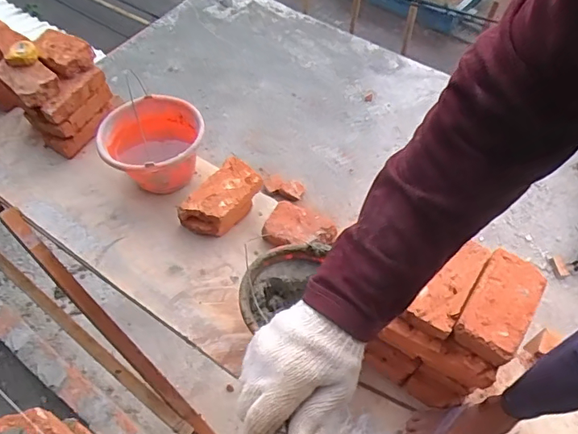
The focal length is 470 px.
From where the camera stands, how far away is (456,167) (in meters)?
0.36

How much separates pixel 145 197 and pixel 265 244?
36.0cm

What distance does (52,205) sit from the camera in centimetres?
121.0

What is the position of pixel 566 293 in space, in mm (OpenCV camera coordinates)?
(1425, 392, 2442)

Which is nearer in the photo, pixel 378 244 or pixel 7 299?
pixel 378 244

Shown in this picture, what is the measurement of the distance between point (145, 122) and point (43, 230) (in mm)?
374

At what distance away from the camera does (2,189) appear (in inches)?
47.82

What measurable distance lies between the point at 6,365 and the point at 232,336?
1.69m

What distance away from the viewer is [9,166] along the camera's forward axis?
125.5 cm

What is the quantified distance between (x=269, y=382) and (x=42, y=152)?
1140mm

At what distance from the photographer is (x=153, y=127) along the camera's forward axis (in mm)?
1186

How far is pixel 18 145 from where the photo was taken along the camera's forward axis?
1282 mm

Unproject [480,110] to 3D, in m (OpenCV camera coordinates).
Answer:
(0.136, -0.076, 0.337)

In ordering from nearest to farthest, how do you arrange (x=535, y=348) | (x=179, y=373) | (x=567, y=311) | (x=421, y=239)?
1. (x=421, y=239)
2. (x=535, y=348)
3. (x=179, y=373)
4. (x=567, y=311)

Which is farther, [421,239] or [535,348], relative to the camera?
[535,348]

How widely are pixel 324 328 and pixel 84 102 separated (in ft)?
3.60

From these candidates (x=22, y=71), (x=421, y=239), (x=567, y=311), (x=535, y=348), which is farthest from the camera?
(x=567, y=311)

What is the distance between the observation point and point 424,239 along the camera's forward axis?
387 millimetres

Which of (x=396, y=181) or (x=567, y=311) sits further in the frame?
(x=567, y=311)

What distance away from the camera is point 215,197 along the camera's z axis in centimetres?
109.3

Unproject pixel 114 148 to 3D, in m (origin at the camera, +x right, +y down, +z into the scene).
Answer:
(-0.432, -0.169, 1.161)

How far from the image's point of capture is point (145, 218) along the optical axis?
1195mm

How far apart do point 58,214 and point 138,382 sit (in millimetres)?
494
